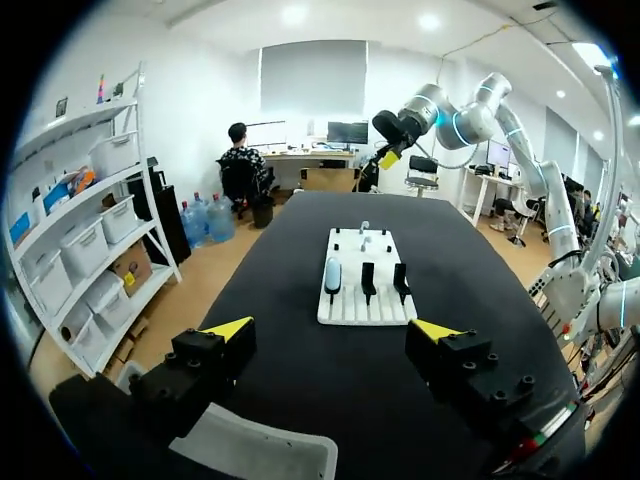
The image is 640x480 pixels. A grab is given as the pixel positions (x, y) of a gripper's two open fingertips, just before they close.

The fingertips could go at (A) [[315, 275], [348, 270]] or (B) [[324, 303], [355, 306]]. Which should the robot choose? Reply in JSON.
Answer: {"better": "A", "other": "misses"}

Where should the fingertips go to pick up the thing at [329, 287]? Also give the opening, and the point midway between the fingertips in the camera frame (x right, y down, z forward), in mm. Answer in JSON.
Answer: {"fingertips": [[318, 281], [347, 282]], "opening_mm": 46, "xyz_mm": [4, 62, 339]}

